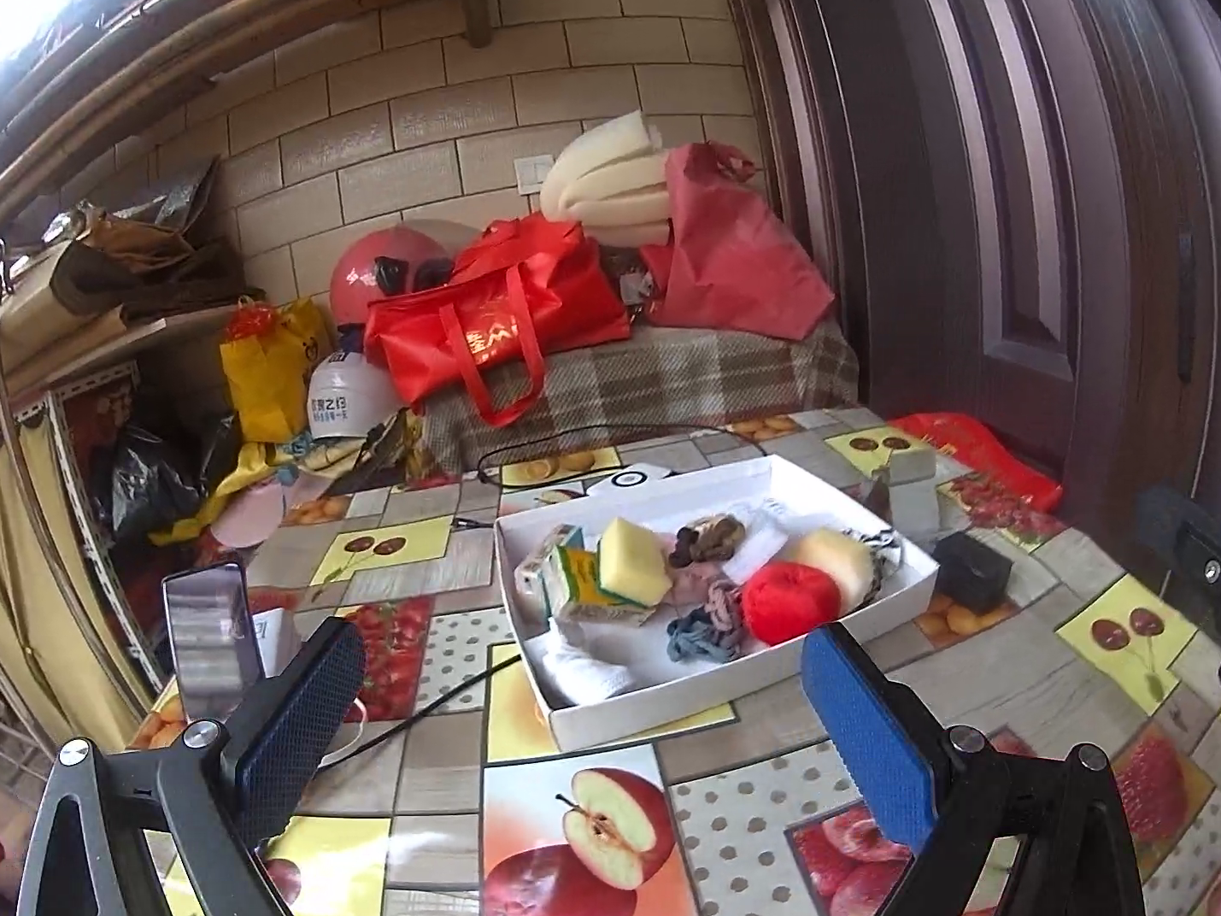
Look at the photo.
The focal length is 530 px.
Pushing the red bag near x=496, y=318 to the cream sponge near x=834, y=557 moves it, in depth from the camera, closer
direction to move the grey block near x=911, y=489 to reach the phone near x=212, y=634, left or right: left
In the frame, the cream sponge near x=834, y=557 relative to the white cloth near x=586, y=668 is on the right.
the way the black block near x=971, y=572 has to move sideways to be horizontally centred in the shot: left.
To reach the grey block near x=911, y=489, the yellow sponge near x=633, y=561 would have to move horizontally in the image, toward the right.
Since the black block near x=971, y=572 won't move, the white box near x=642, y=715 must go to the right in the image to meet it.
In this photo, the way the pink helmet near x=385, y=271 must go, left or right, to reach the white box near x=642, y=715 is right.
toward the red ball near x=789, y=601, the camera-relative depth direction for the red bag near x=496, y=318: closer
